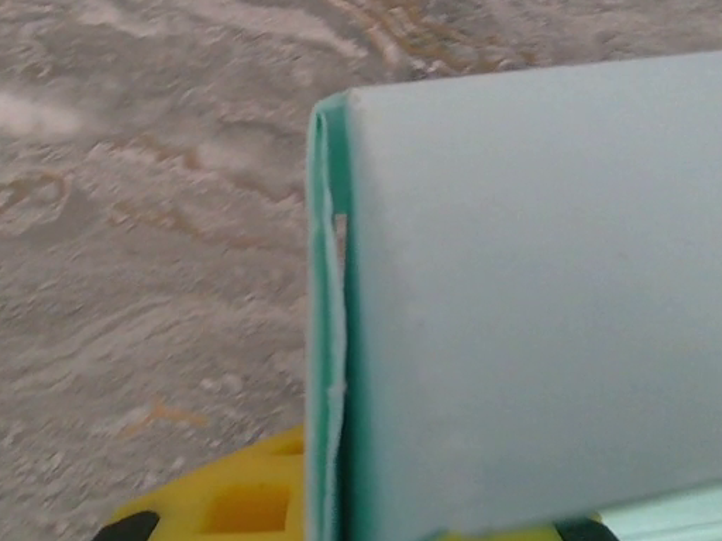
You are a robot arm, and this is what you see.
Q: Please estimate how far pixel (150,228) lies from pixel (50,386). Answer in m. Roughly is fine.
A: 0.05
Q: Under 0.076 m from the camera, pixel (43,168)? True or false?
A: false
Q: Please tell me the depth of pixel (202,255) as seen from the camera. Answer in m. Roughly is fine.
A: 0.15
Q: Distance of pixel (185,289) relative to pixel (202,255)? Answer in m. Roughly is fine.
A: 0.01
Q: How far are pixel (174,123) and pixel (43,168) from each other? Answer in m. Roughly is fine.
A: 0.04
